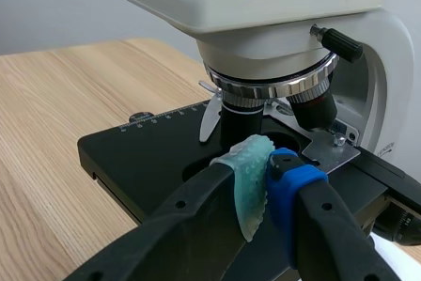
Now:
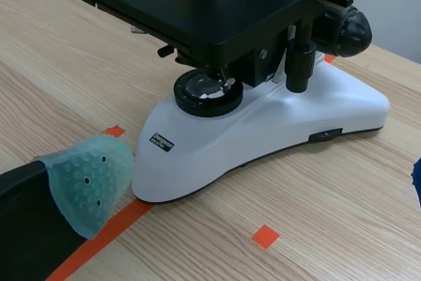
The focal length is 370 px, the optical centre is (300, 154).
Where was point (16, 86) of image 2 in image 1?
[12, 206]
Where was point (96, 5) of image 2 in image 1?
[93, 181]
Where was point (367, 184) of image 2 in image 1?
out of view
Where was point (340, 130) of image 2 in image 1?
out of view
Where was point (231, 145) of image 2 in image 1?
out of view
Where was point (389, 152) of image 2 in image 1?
out of view
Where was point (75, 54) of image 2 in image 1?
hidden
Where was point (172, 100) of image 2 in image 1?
hidden
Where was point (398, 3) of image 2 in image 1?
out of view
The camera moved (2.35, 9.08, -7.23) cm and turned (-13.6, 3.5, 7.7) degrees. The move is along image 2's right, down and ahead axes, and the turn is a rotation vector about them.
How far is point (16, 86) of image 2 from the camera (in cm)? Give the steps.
Same point in image 1: (12, 206)
Lens distortion: too large to triangulate
Estimated depth ≈ 44.4 cm
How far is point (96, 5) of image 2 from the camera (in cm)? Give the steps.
Same point in image 1: (93, 181)
Lens distortion: small
Without the rotation = (93, 181) rotated by (13.6, -3.5, -7.7) degrees = (62, 123)
Disparity in y = 123 − 5 = 118 px
Pixels from centre = 123 − 154 = -31 px
Depth = (focal length × move down − pixels from centre × move ahead) / disparity = (370 × 9.08 − (-31) × (-7.23)) / 118 = (3359.6 − 224.13) / 118 = 3135.47 / 118 = 26.6 cm
